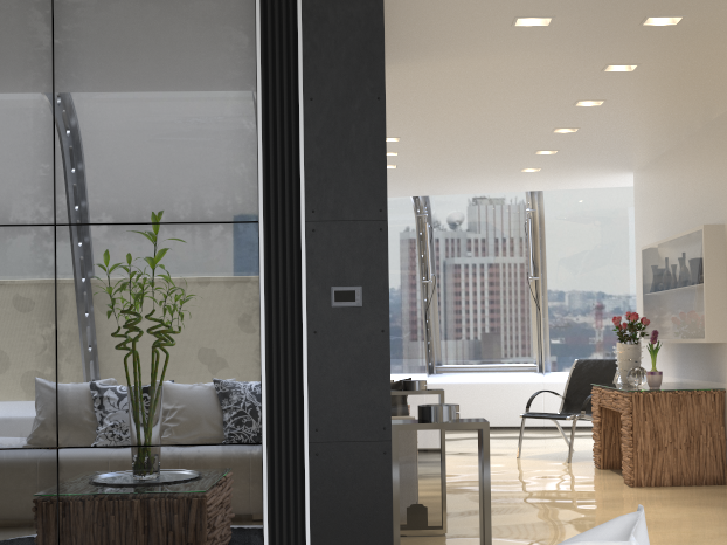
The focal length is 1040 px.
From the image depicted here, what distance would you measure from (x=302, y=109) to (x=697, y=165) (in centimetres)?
583

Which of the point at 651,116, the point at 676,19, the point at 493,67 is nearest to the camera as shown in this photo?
the point at 676,19

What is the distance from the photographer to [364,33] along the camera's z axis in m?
3.72

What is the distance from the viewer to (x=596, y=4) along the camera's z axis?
5.42m

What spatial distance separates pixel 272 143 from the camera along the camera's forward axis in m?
3.70

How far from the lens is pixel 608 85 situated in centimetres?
714

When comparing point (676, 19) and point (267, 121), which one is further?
point (676, 19)

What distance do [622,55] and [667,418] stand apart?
3016 mm

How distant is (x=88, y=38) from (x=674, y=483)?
5.91m

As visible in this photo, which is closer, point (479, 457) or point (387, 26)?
point (479, 457)

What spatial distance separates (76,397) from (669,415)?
18.1ft

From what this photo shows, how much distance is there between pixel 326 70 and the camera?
3.71 meters

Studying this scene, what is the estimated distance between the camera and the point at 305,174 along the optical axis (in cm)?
368

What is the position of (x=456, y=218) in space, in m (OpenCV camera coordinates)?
(1.21, -0.70, 13.49)

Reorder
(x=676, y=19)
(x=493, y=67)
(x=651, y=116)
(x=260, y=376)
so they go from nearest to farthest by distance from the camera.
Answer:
(x=260, y=376), (x=676, y=19), (x=493, y=67), (x=651, y=116)

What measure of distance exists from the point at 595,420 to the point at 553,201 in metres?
4.53

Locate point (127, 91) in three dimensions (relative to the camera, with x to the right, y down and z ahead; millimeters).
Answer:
(-823, -631, 3713)

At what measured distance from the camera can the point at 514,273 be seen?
13.5 meters

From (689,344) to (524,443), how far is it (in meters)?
3.06

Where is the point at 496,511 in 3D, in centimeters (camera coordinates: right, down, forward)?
(90, 162, 694)

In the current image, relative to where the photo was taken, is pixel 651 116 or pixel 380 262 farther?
pixel 651 116

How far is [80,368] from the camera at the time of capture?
3.65m

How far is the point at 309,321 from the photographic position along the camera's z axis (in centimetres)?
365
